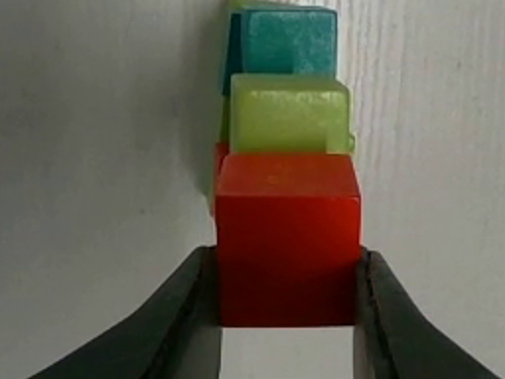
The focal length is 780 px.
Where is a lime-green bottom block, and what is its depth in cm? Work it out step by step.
Location: (281, 113)
Edges: (231, 113), (348, 113)
Size in pixels = 348 - 231 = 117 px
Physical size ≈ 2.5 cm
Depth = focal length · physical size / size in pixels = 780 · 2.5 / 117 = 16.7 cm
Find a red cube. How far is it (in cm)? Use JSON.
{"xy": [287, 210], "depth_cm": 13.4}
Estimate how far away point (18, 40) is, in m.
0.262
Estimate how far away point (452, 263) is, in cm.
31.9
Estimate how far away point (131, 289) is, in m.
0.294
